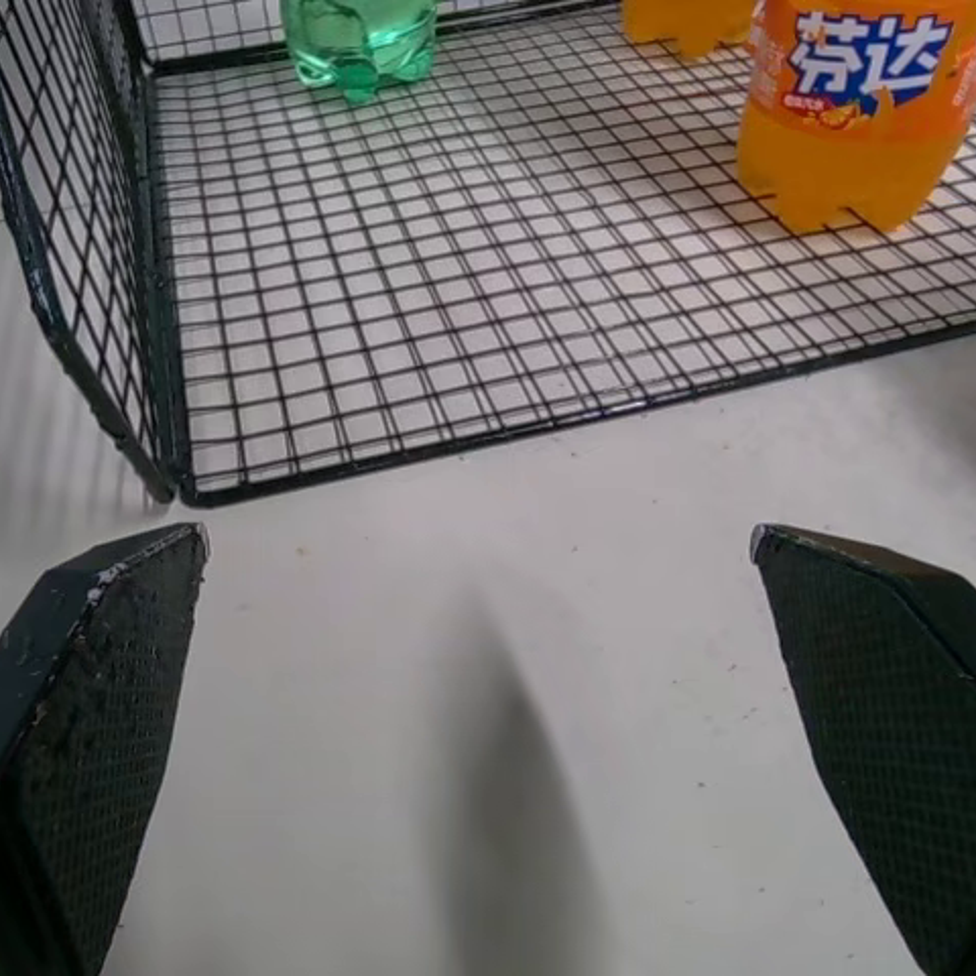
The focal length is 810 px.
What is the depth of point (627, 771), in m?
0.14
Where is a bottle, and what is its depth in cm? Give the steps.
Pixel: (356, 45)
Edges: (289, 51), (434, 51)
Apparent span = 434 - 289 = 145 px
Physical span ≈ 5.8 cm
Depth = focal length × physical span / apparent span = 810 × 5.8 / 145 = 32.4 cm
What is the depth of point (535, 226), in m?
0.26
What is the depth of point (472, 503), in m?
0.18
